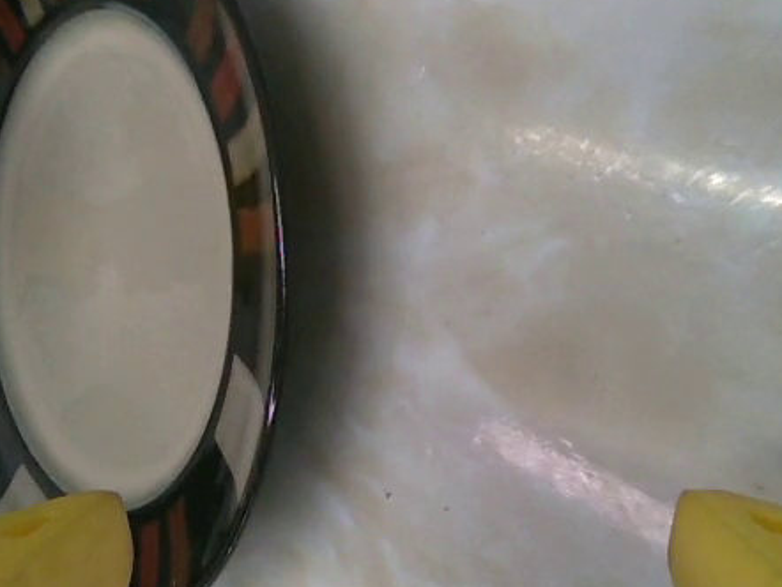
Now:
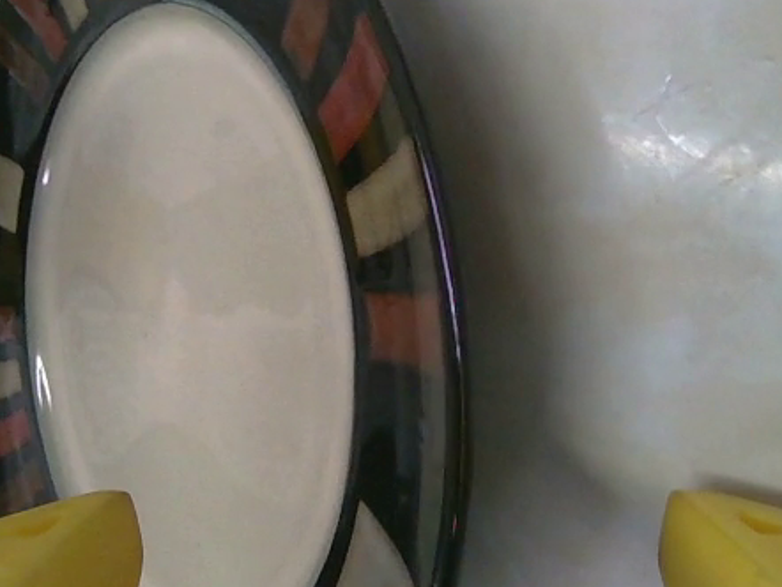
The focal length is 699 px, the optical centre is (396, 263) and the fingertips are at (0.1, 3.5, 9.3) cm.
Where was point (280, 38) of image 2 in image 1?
[186, 41]
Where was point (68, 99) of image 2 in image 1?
[25, 82]
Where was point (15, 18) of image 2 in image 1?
out of view
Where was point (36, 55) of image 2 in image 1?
out of view
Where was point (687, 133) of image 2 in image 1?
[433, 103]
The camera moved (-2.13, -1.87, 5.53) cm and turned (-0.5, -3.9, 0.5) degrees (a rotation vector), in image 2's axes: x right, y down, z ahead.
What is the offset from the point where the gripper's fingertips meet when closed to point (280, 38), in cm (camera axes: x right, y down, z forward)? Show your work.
Same point in image 1: (186, 41)
Lens distortion: small
Without the rotation = (186, 41) rotated by (0.5, 3.9, -0.5) degrees = (234, 40)
Disparity in x = 234 - 280 = -46 px
Pixels from centre = 234 - 396 = -162 px
Depth = (focal length * move right - pixels from centre * move ahead) / disparity = (699 * (-2.13) - (-162) * 5.53) / (-46) = (-1488.87 - (-895.86)) / (-46) = -593.01 / (-46) = 12.9 cm
Right of the camera = (x - centre x) * depth / focal length = (280 - 396) * 12.9 / 699 = -2.1 cm
Down from the camera = (y - centre y) * depth / focal length = (38 - 263) * 12.9 / 699 = -4.2 cm
From the fingertips = (right, down, depth) - fingertips = (-2.1, -4.2, 12.9) - (0.1, 3.5, 9.3) = (-2.2, -7.7, 3.6) cm
Between the fingers? no
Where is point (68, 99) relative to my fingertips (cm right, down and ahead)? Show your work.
Same point in image 1: (25, 82)
Lens distortion: small, but the parallax is too slight for a reliable depth
Estimated depth ~ 20.3 cm
Right of the camera = (x - centre x) * depth / focal length = (68 - 396) * 20.3 / 699 = -9.5 cm
Down from the camera = (y - centre y) * depth / focal length = (99 - 263) * 20.3 / 699 = -4.8 cm
From the fingertips = (right, down, depth) - fingertips = (-9.5, -4.8, 20.3) - (0.1, 3.5, 9.3) = (-9.6, -8.3, 11.0) cm
Between the fingers? no
